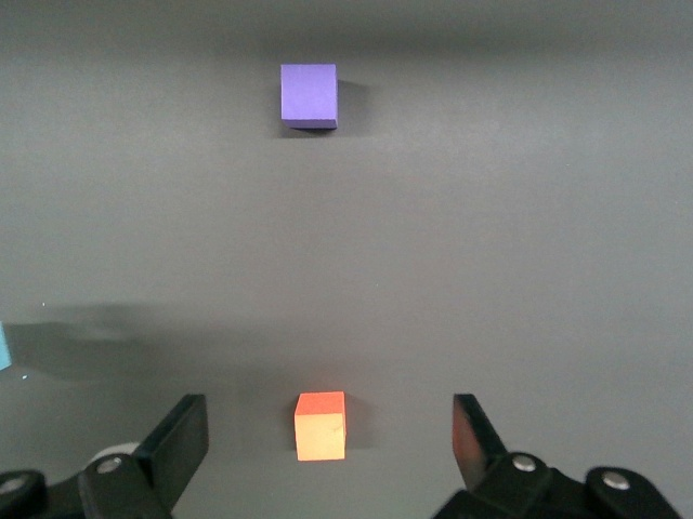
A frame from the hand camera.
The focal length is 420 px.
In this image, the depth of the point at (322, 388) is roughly 58 centimetres.
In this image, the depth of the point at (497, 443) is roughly 12 centimetres.
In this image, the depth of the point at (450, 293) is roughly 57 centimetres.
